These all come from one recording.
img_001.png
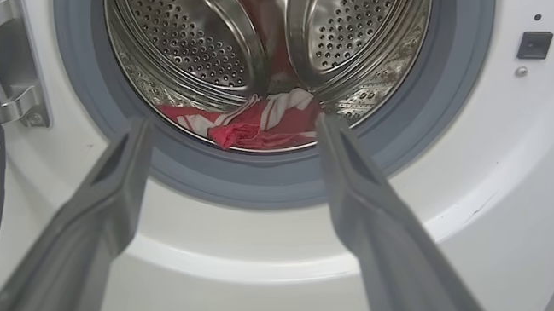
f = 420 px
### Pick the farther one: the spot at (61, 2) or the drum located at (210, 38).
the drum located at (210, 38)

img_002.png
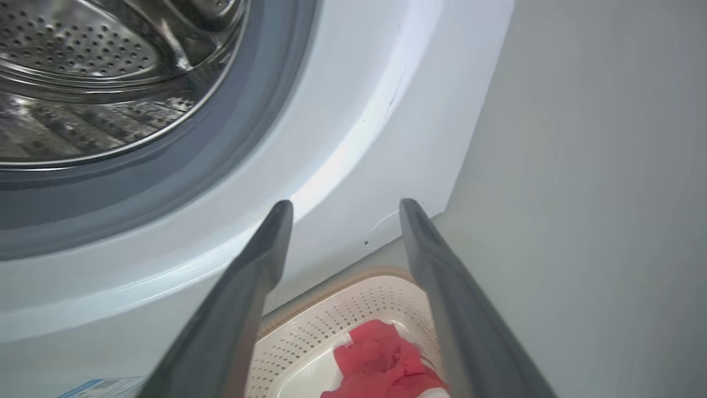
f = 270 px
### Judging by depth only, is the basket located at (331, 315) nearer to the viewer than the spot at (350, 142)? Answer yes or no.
no

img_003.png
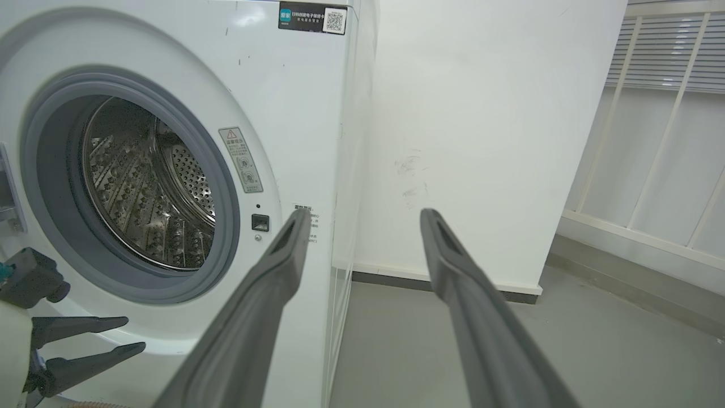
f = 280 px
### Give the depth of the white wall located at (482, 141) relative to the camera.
approx. 893 millimetres

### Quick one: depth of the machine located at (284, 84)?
approx. 290 millimetres

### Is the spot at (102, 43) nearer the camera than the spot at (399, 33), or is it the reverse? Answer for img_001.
the spot at (102, 43)

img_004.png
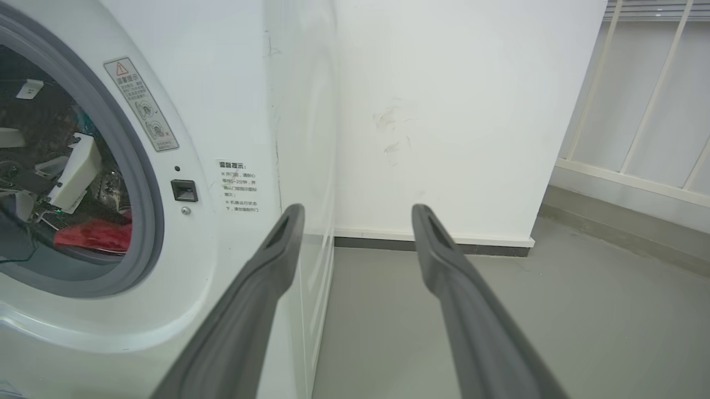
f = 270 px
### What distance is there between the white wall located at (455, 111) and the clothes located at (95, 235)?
approx. 852 millimetres

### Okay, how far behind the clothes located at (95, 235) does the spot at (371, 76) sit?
approx. 412 millimetres

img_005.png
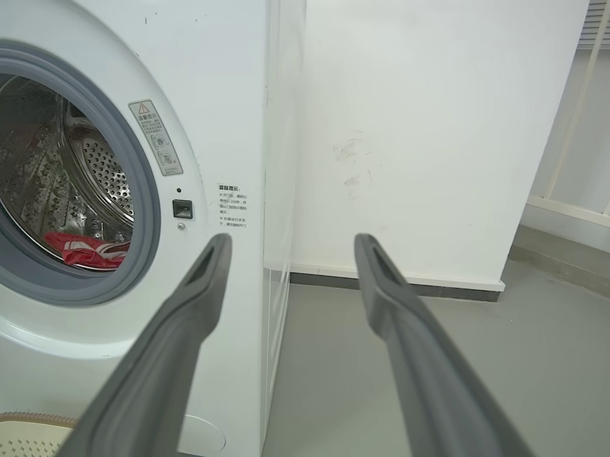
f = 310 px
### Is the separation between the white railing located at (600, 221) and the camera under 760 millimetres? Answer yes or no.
no

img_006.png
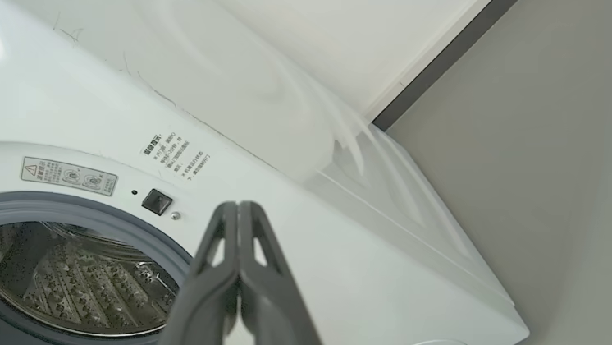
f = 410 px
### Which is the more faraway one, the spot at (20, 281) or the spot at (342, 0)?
the spot at (342, 0)

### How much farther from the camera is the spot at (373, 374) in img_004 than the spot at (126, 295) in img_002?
354 millimetres

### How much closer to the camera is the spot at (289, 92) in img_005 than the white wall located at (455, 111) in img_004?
333 millimetres

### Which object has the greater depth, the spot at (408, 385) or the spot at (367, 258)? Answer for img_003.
the spot at (367, 258)

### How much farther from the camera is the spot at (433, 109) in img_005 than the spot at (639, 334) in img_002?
512 millimetres

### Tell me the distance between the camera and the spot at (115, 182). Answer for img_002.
approx. 203 millimetres

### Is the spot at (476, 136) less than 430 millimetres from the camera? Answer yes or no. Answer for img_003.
no

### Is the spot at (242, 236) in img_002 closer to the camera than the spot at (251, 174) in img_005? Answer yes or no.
yes

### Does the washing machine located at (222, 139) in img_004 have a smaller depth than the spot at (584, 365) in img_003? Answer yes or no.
yes

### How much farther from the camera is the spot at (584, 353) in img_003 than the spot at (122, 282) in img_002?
606 millimetres

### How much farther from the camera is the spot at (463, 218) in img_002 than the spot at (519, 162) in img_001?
105 millimetres

